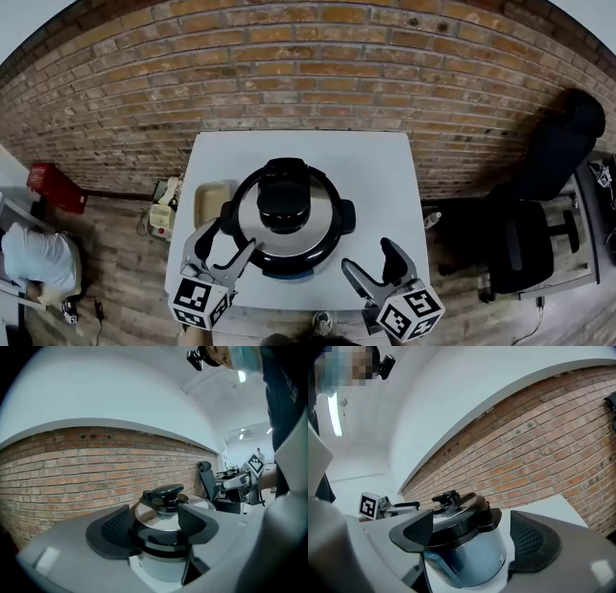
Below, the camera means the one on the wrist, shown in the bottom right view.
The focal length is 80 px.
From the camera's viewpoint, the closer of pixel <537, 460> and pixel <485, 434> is pixel <537, 460>.
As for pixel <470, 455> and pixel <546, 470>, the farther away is pixel <470, 455>.
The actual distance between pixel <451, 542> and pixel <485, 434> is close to 24 inches.
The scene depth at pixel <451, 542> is 5 inches.
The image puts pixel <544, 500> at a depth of 14 inches.
